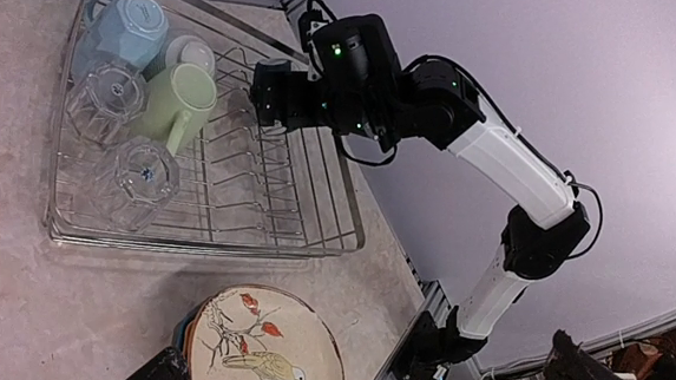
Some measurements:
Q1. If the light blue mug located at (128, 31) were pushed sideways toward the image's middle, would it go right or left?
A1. Right

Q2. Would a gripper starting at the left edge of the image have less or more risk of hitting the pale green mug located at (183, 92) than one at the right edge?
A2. More

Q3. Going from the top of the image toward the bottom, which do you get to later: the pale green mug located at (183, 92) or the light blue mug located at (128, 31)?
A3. The pale green mug

